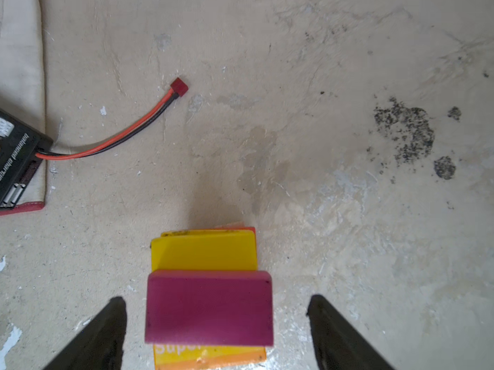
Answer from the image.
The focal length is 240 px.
<question>Given a maximum fingertip travel of 2 cm, is the yellow block seen at column 204, row 254 within reach of the gripper?</question>
<answer>nope</answer>
<question>If the robot picked up the tower seen at column 208, row 362, which way would it have to carry it in the image to reach the yellow block seen at column 204, row 254, down or up?</question>
<answer>up</answer>
<question>To move the magenta block seen at column 210, row 309 onto the spot where the tower seen at column 208, row 362 is, which way and how far in camera left/right, up/down and forward/back? Use centimeters.</question>
<answer>0.1 to the left, 3.1 down, 1.0 forward</answer>
